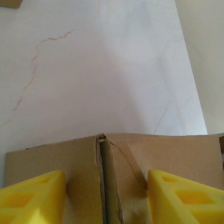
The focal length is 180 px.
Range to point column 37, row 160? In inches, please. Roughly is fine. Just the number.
5

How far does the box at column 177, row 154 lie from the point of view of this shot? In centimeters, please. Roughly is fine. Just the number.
12

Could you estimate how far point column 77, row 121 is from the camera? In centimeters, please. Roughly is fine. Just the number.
25

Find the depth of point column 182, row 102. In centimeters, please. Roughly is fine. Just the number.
48

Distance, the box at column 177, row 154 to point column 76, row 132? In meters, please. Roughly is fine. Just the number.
0.16

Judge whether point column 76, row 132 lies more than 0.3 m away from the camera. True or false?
False.

